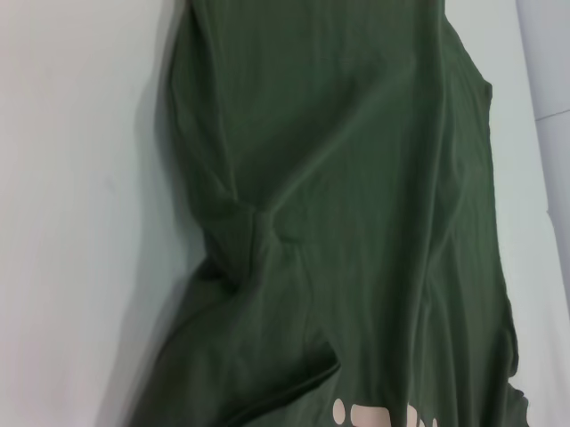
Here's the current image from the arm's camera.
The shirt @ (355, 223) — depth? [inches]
Somewhere near 14.4 inches.
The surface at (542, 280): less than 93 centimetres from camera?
yes
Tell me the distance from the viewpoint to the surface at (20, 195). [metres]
Roughly 0.189 metres from the viewpoint.
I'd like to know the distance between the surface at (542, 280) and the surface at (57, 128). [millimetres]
Approximately 707 millimetres.
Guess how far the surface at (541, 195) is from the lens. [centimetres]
It's about 86.3 centimetres away.
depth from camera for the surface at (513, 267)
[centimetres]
About 64.5 centimetres from the camera.
